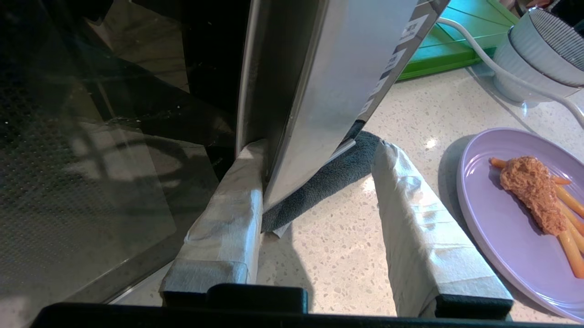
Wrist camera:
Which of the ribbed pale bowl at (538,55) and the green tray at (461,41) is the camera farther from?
the green tray
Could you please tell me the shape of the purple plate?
Round
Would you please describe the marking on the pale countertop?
The countertop has a speckled pattern of small flecks.
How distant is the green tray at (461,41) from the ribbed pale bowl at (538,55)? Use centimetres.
approximately 9.6 cm
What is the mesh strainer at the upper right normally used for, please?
Straining or sifting food
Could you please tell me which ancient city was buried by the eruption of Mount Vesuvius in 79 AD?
The Roman city of Pompeii was buried by that eruption.
